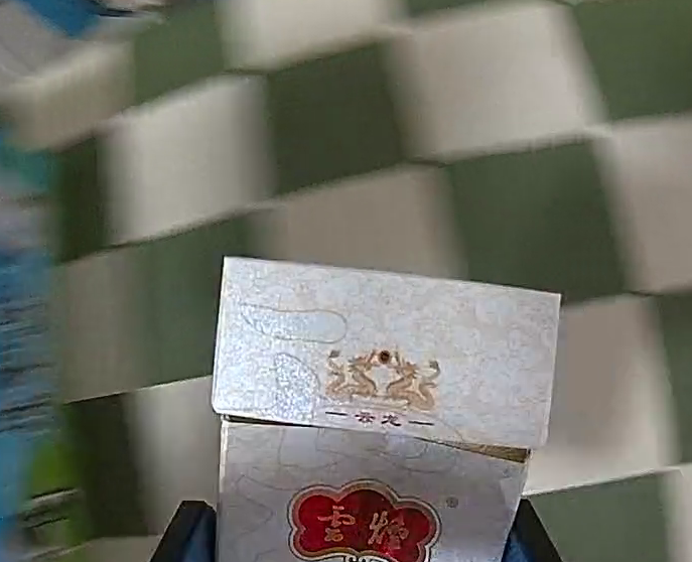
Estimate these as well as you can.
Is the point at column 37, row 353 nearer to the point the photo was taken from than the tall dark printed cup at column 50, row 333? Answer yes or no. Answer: I don't see any tall dark printed cup in this image.
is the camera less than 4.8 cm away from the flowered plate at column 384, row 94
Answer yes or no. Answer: I don't see a flowered plate.
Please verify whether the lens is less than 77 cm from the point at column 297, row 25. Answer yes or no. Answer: Yes.
